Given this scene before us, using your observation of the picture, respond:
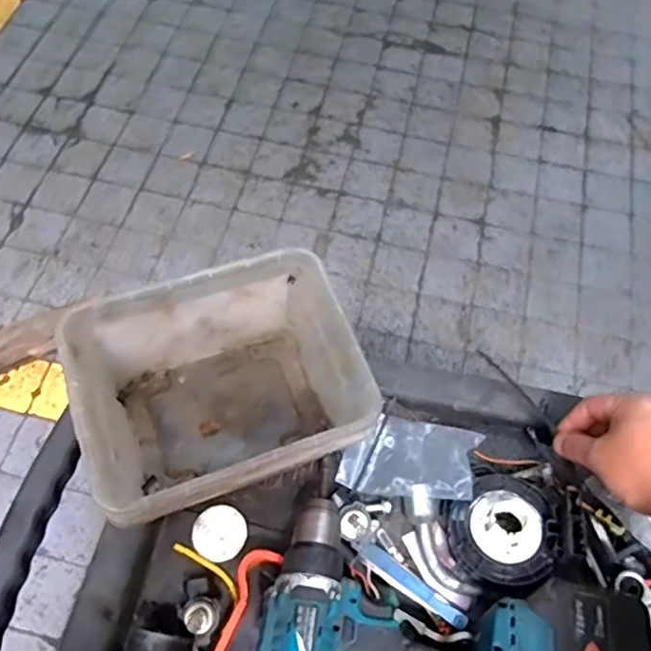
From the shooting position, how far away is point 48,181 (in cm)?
195.6

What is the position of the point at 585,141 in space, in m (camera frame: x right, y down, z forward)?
(0.918, -0.650, 2.118)

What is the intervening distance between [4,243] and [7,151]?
0.40 m

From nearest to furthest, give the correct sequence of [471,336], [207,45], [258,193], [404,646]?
[404,646] → [471,336] → [258,193] → [207,45]

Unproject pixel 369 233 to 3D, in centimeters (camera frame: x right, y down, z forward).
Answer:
(14.2, -29.5, 192.6)

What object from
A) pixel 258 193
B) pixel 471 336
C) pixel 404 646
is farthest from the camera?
pixel 258 193

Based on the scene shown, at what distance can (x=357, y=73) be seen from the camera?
7.371 ft

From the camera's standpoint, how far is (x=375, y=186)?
6.483ft

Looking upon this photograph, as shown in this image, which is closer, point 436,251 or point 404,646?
point 404,646

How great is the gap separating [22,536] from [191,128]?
1772mm

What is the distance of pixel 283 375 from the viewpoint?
1.833 ft

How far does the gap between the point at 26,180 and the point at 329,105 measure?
105.7 centimetres

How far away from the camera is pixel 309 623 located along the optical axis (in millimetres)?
414

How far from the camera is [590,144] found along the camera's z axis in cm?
211.3

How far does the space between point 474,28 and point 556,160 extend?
0.72 m

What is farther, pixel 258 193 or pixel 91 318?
pixel 258 193

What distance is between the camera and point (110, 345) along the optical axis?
0.48 metres

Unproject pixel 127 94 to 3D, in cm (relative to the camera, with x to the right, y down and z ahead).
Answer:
(-74.3, -86.4, 225.4)

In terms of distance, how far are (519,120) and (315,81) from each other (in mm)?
749

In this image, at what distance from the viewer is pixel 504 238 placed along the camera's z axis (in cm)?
190.3

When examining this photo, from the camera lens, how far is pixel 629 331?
178.0 centimetres

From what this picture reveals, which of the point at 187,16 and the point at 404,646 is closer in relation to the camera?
the point at 404,646

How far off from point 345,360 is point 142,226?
1563 millimetres
